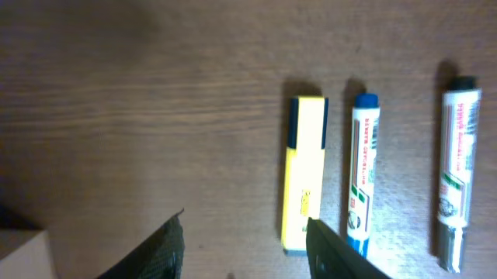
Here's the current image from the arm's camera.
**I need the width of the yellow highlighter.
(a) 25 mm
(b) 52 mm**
a

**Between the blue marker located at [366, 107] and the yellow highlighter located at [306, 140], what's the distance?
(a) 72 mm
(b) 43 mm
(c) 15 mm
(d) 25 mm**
b

